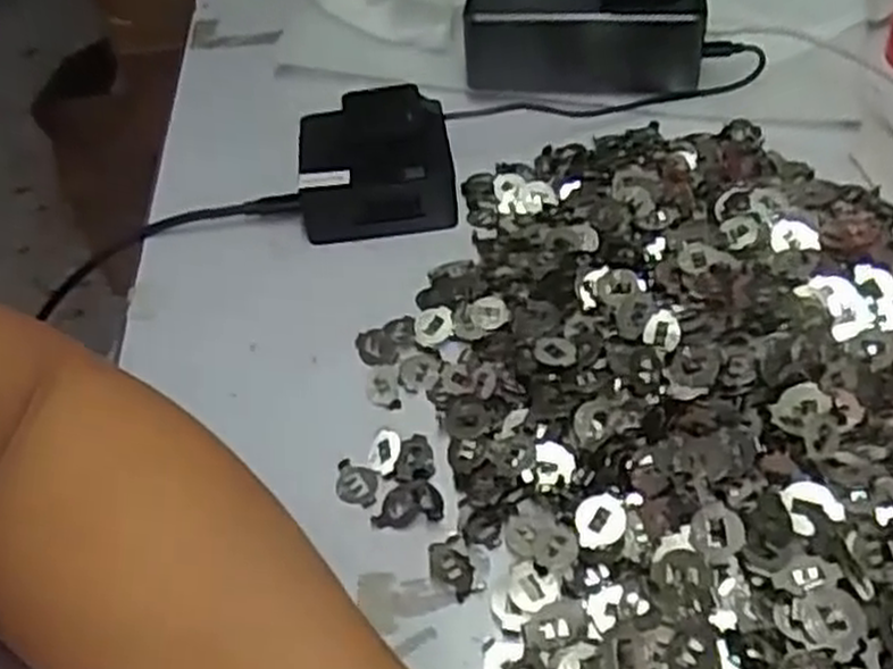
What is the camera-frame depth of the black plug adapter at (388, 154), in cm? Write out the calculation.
Opposite edges: (376, 87), (376, 238)
Physical size across the view ≈ 7.8 cm
Size in the image = 238 − 87 = 151 px
Focal length ≈ 910 px
Depth = focal length × physical size / size in the image = 910 × 7.8 / 151 = 47.0 cm
